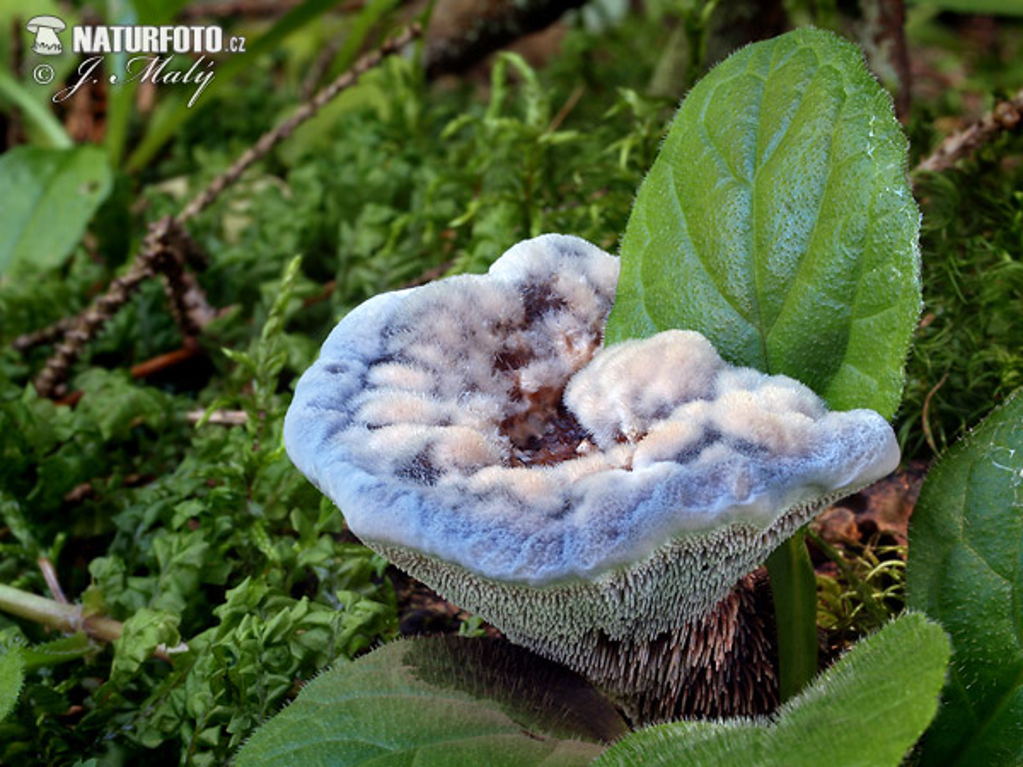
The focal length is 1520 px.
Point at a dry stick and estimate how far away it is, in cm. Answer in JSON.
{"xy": [181, 246], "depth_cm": 28.8}
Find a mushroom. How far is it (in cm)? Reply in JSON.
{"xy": [572, 461], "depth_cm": 15.9}
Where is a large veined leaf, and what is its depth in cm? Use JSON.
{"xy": [781, 224], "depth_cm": 17.4}
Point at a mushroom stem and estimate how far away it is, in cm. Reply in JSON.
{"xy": [699, 663], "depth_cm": 17.5}
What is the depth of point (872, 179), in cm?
16.7
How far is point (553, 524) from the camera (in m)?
0.147
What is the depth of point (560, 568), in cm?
14.4
